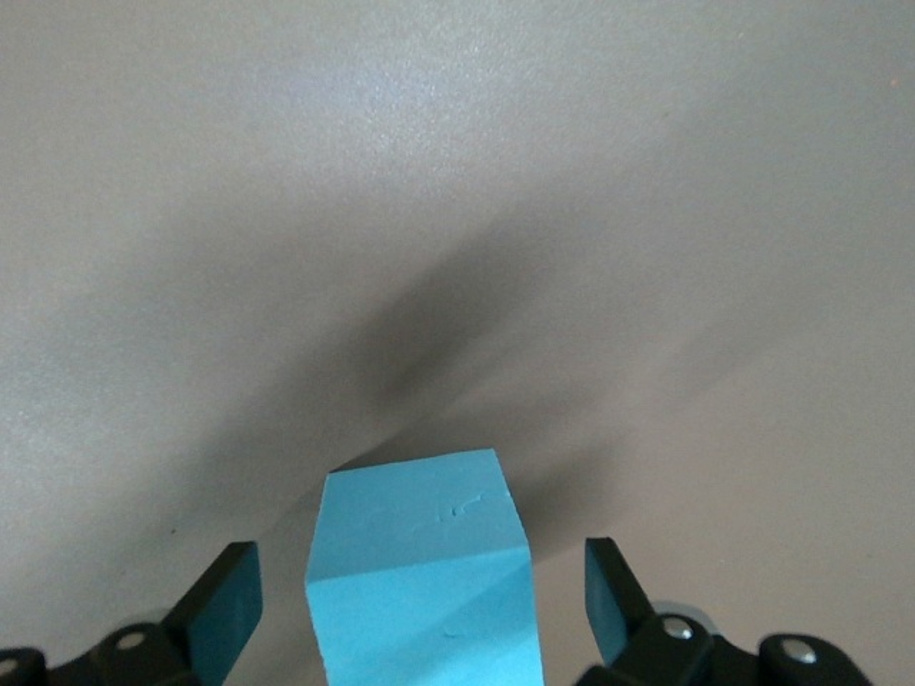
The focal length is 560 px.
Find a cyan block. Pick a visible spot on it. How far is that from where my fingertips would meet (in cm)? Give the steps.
Where the fingertips would meet: pixel (424, 546), depth ≈ 16.4 cm
Cyan block: pixel (421, 575), depth ≈ 14.7 cm
Ahead = object depth - fingertip depth = 14.7 - 16.4 = -1.7 cm
Right of the fingertips ≈ 0.0 cm
Down from the fingertips ≈ 0.1 cm
Distance = √(ahead² + right² + down²) = √((-1.7)² + 0.0² + 0.1²) = 1.7 cm
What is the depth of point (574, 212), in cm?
18.1
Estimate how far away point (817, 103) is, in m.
0.181
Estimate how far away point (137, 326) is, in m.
0.175
